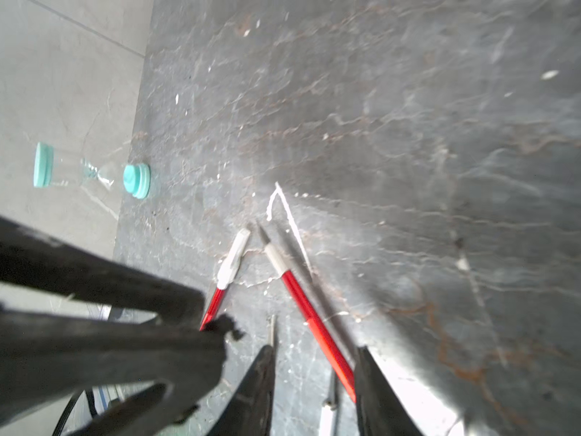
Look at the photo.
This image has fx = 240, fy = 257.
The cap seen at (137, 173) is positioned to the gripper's left.
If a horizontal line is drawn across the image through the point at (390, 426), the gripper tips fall above it.
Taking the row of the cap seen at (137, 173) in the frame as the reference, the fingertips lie below it.
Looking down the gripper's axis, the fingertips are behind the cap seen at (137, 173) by 23.5 cm.
